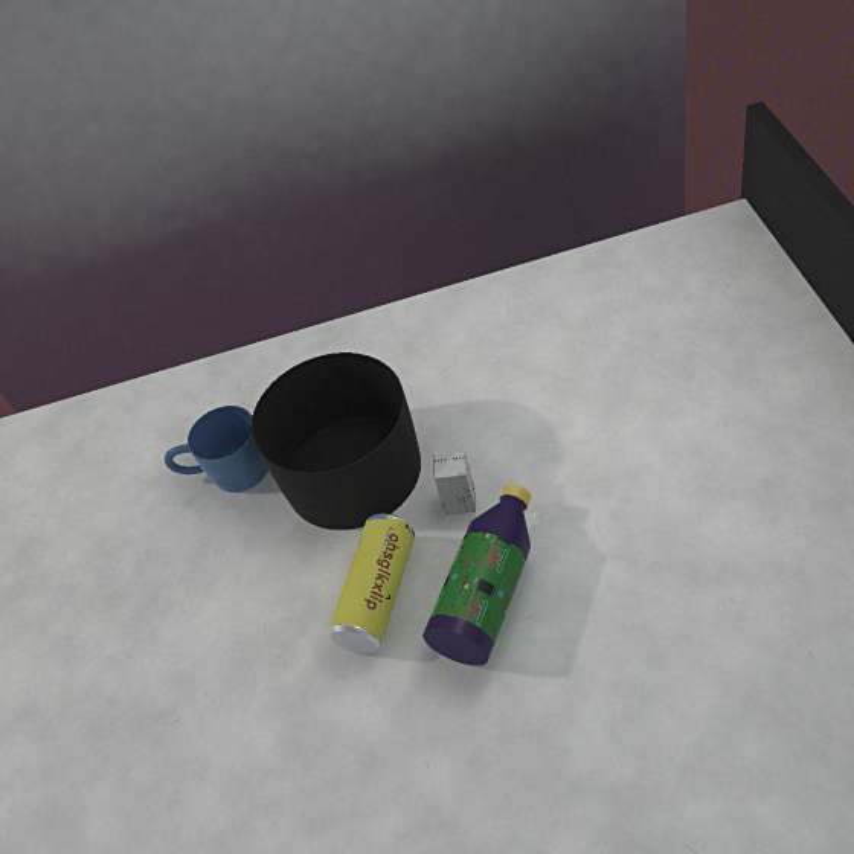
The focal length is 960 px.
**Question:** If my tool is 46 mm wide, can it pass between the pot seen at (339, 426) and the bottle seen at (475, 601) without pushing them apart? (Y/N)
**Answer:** Y

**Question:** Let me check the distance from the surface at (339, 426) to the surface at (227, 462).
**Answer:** 145 mm

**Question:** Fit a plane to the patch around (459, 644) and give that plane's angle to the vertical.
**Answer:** 0°

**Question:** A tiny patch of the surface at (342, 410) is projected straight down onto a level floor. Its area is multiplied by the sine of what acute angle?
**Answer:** 5°

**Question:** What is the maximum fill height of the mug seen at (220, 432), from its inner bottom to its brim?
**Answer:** 65 mm

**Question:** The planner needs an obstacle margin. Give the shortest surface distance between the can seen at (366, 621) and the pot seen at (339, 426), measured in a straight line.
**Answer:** 17 mm

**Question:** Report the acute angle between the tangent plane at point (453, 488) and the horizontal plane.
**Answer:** 90°

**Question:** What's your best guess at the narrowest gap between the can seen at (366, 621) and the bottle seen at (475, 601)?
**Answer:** 43 mm

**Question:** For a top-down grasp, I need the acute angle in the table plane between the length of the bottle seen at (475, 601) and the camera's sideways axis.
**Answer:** 68°

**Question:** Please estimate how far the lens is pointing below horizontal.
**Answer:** 49°

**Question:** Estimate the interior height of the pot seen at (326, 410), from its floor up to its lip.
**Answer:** 105 mm

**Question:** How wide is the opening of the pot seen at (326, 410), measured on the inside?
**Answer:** 163 mm

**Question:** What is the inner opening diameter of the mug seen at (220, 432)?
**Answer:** 77 mm

